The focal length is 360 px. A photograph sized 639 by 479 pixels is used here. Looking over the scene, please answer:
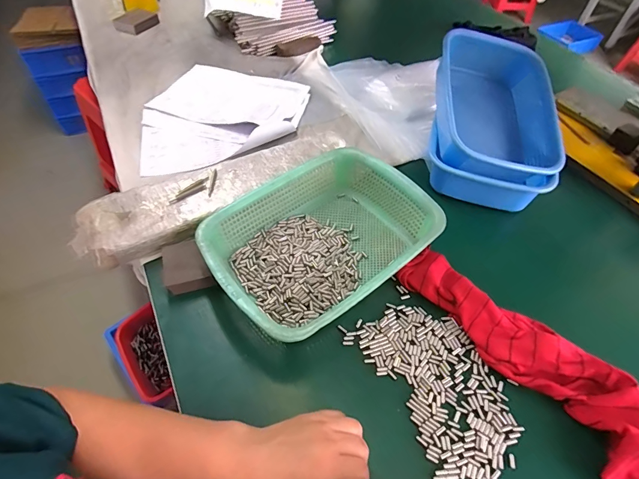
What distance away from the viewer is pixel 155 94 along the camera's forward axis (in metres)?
0.783

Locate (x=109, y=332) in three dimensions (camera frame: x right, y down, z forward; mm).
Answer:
(-624, 276, 1081)

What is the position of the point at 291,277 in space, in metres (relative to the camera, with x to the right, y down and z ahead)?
(-0.037, 0.051, 0.488)

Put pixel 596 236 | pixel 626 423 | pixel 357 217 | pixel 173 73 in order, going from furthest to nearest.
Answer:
pixel 173 73 > pixel 596 236 > pixel 357 217 > pixel 626 423

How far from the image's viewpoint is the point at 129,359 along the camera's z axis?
1.066 meters

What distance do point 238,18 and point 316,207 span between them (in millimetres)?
663

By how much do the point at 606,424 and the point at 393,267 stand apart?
0.279m

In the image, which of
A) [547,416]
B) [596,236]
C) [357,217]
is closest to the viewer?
[547,416]

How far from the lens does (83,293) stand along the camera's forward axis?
158.0 centimetres

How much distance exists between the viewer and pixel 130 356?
1.070 m

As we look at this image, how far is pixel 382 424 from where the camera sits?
40.6cm

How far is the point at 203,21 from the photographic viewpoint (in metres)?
0.974

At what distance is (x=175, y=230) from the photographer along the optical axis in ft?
1.717

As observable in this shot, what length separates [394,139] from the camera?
0.763m

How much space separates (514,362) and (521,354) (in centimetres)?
1.3

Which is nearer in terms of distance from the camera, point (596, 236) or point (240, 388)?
point (240, 388)

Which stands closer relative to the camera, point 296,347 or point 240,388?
point 240,388

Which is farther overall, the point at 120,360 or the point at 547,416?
the point at 120,360

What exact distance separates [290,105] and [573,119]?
607 millimetres

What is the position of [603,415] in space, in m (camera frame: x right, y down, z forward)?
(0.310, 0.192, 0.397)

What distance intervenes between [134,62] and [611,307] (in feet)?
3.700

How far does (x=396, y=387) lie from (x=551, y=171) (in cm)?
42.4

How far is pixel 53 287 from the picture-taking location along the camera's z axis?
1.555 m
